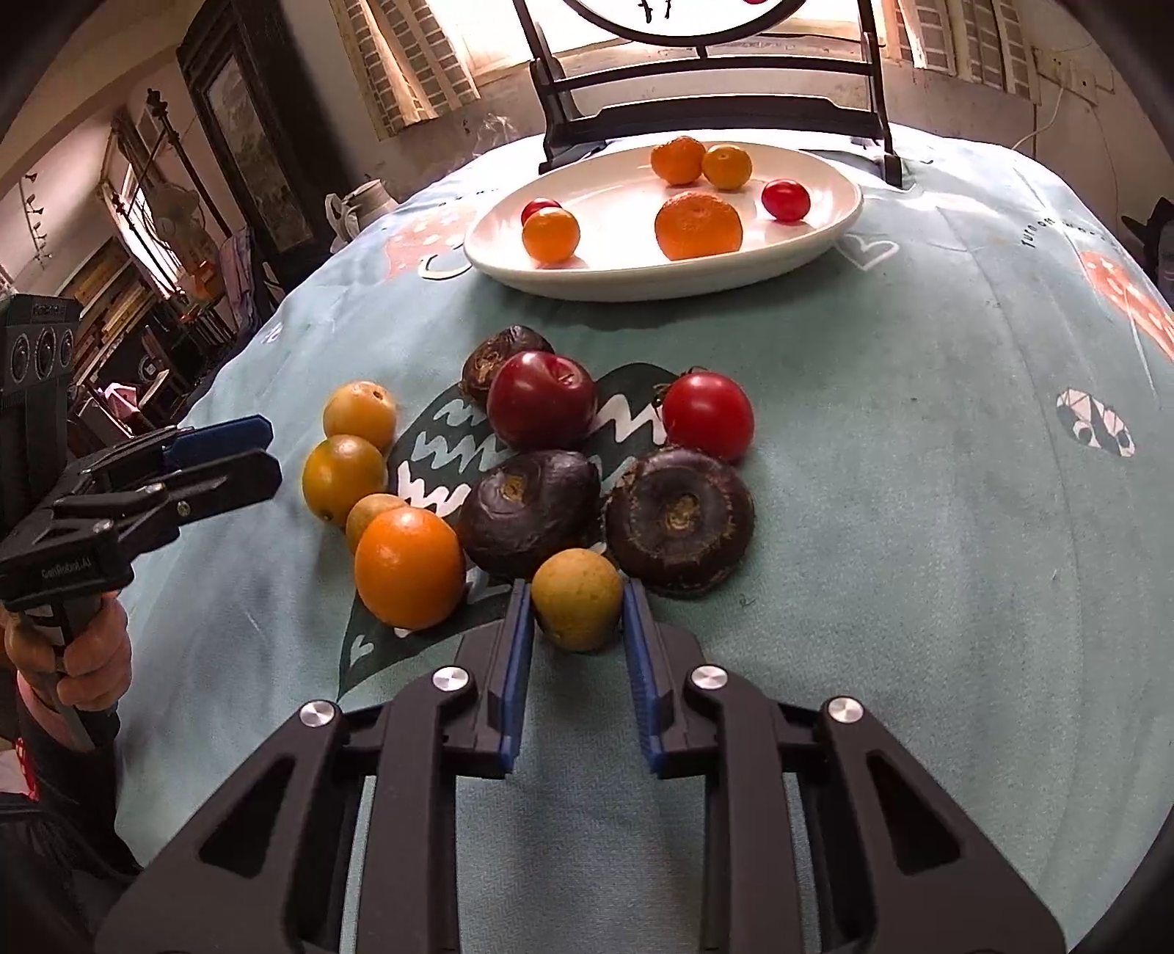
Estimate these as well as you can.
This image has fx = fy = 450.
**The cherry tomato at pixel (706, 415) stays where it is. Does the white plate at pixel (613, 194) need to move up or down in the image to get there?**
down

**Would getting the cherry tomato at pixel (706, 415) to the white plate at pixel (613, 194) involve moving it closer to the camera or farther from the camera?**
farther

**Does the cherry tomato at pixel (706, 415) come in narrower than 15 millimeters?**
Nope

